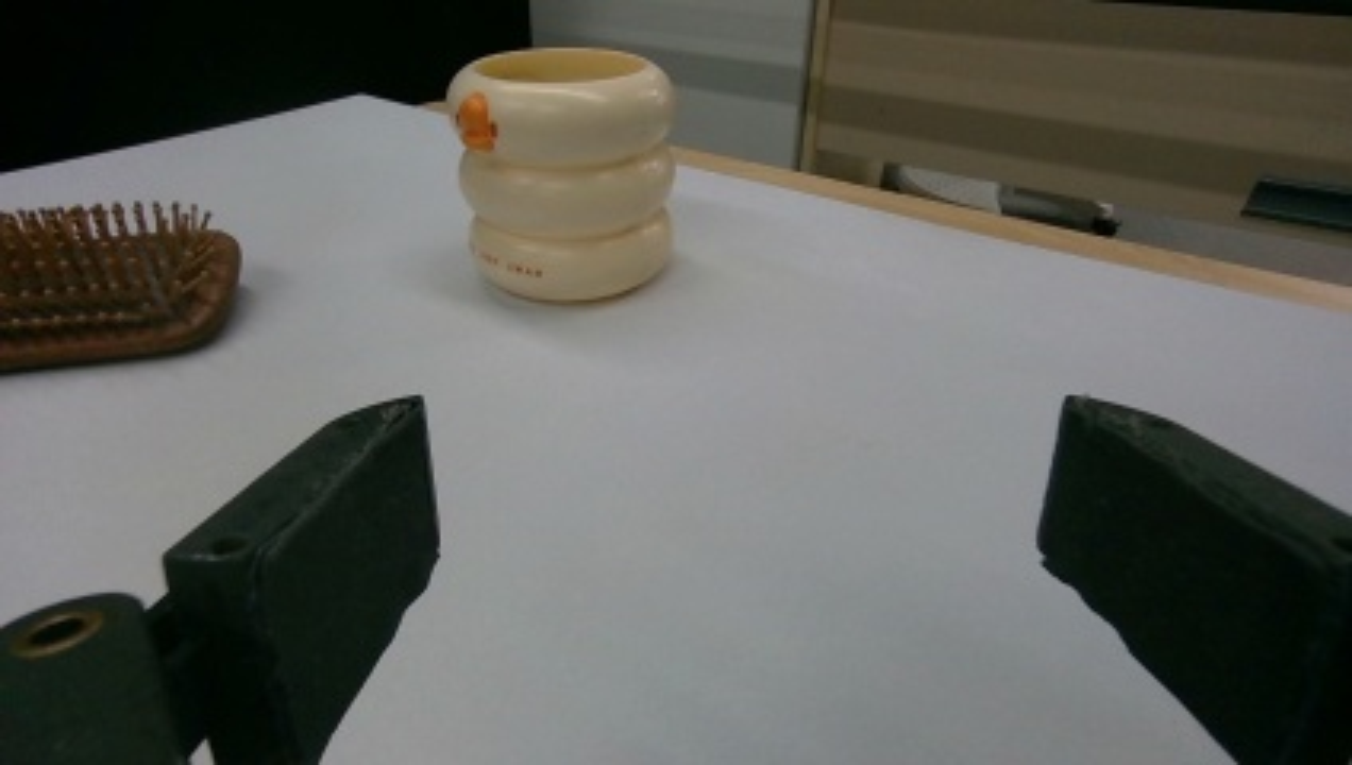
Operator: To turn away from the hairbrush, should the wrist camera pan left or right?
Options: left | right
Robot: right
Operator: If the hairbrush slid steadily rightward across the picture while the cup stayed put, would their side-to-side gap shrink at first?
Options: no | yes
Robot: yes
